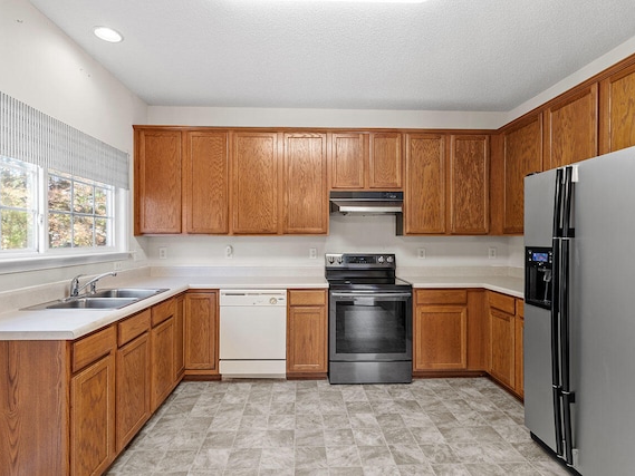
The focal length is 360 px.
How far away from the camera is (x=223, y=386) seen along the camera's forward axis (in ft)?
10.4

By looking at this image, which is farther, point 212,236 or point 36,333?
point 212,236

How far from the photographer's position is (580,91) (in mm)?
2484

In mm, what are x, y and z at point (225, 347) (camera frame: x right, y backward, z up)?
(-818, -3236, -977)

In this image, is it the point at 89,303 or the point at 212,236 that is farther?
the point at 212,236

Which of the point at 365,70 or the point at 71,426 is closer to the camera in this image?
the point at 71,426

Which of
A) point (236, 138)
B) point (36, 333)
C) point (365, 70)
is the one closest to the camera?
point (36, 333)

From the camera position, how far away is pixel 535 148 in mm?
3040

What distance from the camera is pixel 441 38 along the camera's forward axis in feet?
7.66

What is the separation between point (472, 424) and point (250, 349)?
1.85 metres

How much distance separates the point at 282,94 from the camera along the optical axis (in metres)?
3.27

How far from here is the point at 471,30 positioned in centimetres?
225

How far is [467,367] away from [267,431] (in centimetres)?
194

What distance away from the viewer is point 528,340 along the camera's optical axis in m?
2.28

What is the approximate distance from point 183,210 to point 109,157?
767 millimetres

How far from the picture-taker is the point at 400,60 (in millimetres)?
2634

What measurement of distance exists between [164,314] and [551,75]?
3539mm

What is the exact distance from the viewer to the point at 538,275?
2.20m

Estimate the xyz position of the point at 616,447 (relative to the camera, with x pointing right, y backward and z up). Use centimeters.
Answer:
(136, -165, -95)

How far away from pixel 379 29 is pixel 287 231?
6.21ft

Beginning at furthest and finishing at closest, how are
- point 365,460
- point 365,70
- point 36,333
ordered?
point 365,70 → point 365,460 → point 36,333

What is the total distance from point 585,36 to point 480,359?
2.62 meters

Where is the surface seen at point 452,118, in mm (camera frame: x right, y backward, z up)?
(1398, -3767, 1237)
